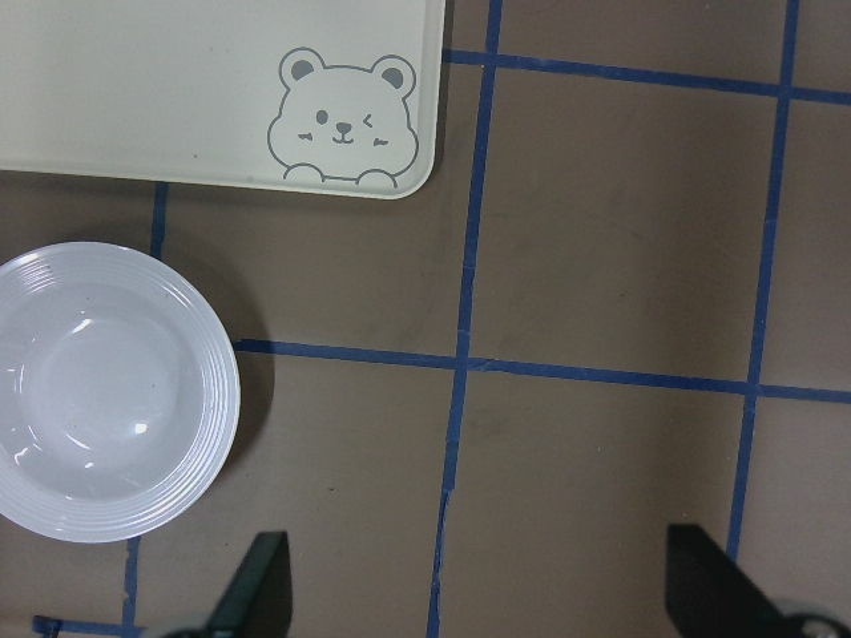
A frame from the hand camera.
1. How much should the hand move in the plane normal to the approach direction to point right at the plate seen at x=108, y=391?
26.1 cm to the left; 3.4 cm down
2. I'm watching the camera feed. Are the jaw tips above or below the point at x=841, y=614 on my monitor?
above
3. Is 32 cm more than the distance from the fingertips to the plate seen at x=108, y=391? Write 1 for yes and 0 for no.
0
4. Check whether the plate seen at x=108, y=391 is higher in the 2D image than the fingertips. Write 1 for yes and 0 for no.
1
